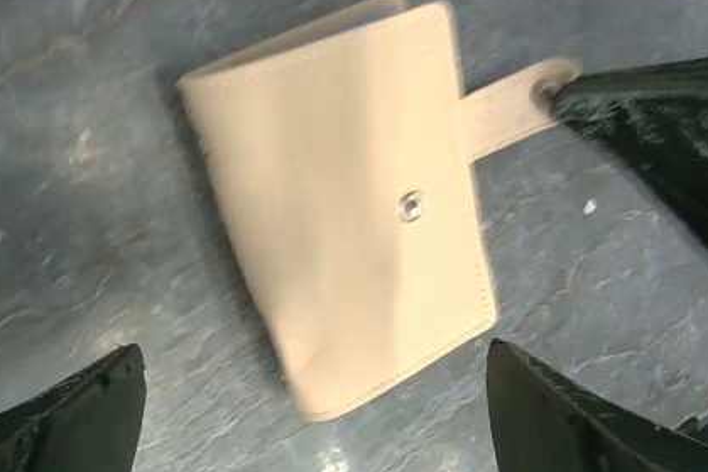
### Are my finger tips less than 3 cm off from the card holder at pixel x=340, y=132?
No

